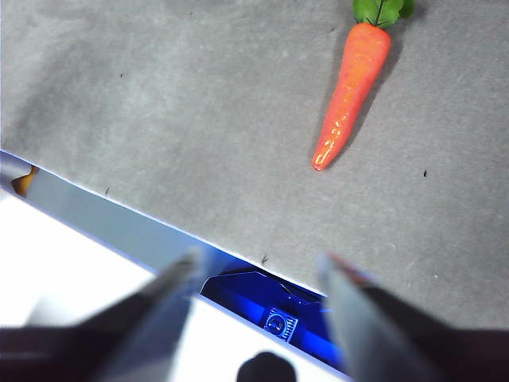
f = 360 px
Q: Shift the hand to face the carrot @ [368, 43]: how much over and up or down? Answer in a sentence.
A: Aligning the claw with the carrot @ [368, 43] in the end effector's frame takes 96 mm right and 78 mm up.
Q: How far does the arm still need to advance before the fingertips are even with the carrot @ [368, 43]? Answer in a sentence.
A: For the fingertips to be even with the carrot @ [368, 43], the arm must advance 230 mm.
